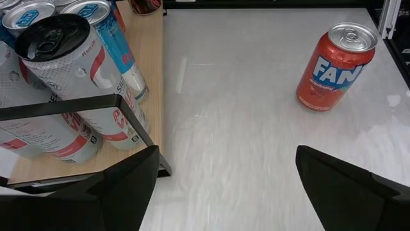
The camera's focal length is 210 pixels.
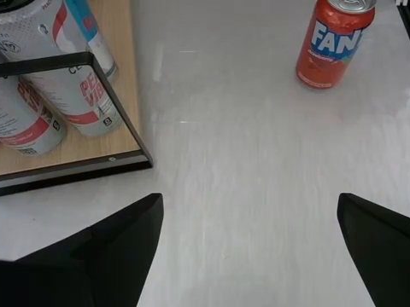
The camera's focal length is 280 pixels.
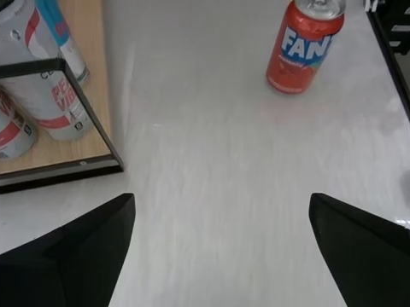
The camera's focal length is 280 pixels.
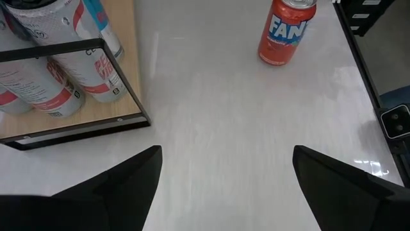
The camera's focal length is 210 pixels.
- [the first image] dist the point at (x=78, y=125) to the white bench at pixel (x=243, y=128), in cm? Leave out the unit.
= 22.4
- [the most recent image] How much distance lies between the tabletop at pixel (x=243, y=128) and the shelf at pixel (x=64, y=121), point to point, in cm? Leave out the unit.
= 26.3
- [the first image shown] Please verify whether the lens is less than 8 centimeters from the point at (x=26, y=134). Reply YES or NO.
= NO
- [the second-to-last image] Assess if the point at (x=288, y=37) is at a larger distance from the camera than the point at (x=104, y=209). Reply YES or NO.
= YES
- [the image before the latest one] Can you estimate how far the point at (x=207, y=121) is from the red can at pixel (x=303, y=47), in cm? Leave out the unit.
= 14.3
